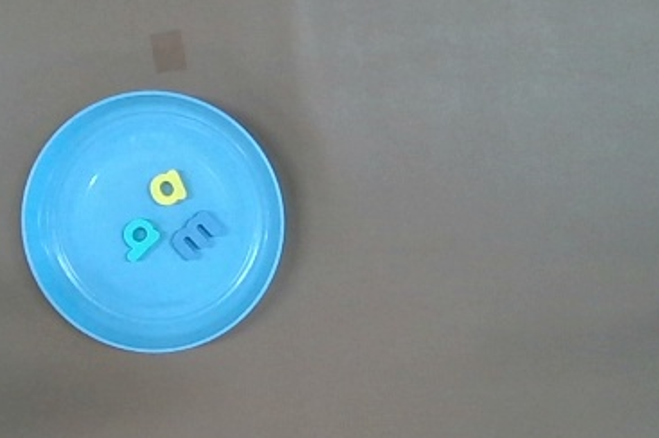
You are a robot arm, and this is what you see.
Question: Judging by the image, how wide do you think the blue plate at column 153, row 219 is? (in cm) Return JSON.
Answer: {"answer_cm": 20}

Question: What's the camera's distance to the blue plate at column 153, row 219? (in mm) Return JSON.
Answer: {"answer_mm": 542}

